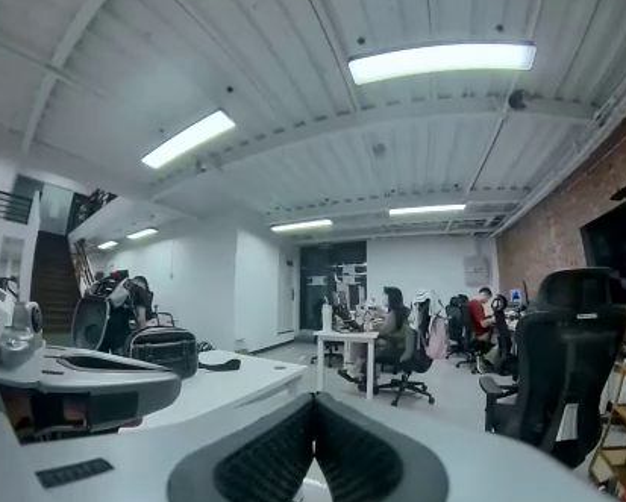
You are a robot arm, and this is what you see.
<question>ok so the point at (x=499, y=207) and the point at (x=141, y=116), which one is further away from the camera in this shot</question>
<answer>the point at (x=499, y=207)</answer>
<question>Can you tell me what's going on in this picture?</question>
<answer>It's a wide-angle view of an open office with a white corrugated ceiling, where people sit working at desks and black gripper fingers show at the bottom edge.</answer>
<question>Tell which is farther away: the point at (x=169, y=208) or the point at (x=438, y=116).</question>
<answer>the point at (x=169, y=208)</answer>
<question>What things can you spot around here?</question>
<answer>Desks, office chairs, people, bags, ceiling lights, a staircase and a brick wall.</answer>
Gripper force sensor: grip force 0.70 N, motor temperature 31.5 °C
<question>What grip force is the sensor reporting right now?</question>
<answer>0.70 N</answer>
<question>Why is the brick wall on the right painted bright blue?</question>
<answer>It isn't blue; it's reddish-brown.</answer>
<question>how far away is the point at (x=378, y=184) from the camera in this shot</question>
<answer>3.3 m</answer>
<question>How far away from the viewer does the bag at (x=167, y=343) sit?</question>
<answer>0.6 m</answer>
